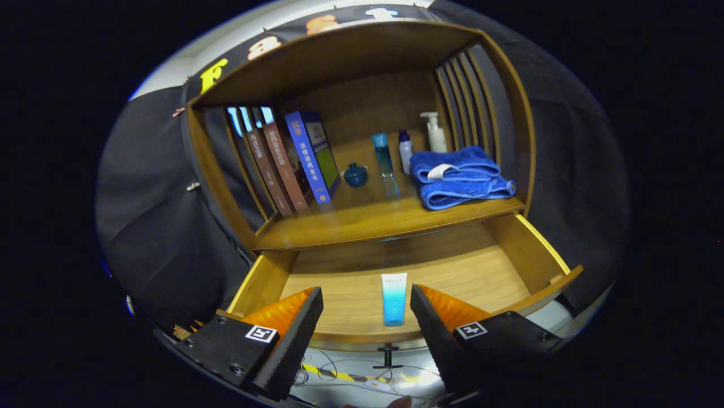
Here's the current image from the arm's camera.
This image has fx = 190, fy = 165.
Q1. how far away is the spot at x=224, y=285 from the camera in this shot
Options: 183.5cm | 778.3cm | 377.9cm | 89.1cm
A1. 89.1cm

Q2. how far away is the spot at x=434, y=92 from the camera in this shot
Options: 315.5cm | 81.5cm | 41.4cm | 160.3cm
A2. 41.4cm

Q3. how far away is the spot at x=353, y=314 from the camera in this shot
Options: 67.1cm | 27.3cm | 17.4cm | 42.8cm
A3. 27.3cm

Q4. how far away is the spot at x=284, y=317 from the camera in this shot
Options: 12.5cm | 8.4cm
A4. 8.4cm

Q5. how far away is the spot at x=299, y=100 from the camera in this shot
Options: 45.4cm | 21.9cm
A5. 45.4cm

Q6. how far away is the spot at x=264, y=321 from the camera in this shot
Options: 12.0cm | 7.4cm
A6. 7.4cm

